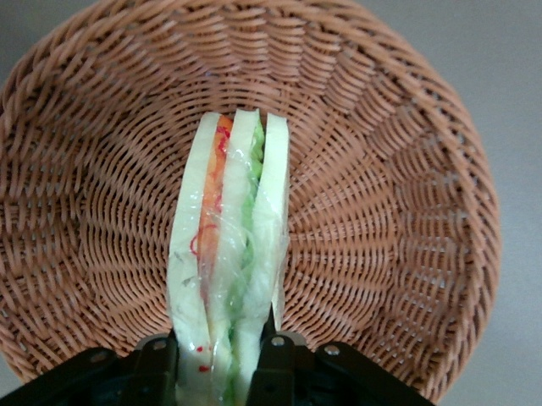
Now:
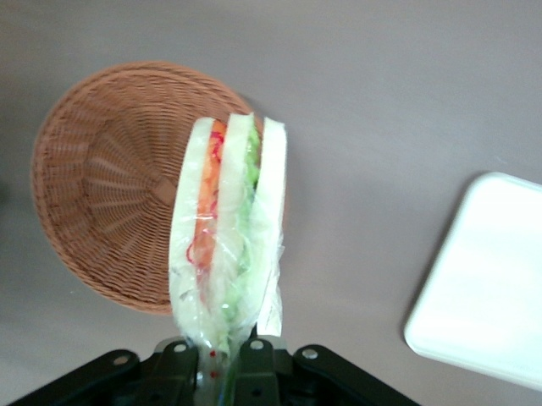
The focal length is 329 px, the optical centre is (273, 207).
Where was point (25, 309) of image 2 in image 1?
out of view
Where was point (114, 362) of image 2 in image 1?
on the gripper
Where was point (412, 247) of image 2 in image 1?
out of view
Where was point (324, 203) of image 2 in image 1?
[476, 350]
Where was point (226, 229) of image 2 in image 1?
moved
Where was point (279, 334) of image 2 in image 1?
moved
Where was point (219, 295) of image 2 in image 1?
moved
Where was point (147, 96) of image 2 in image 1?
[279, 66]
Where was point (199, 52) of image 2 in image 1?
[392, 28]
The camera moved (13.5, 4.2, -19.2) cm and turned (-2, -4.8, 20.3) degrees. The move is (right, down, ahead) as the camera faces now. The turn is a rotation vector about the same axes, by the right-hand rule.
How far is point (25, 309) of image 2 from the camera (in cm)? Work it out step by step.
Match in image 1: out of view, so can't triangulate
Estimated depth ≈ 48.0 cm
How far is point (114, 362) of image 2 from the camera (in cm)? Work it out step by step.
Match in image 1: it moves with the camera, so can't triangulate
Estimated depth ≈ 10.4 cm
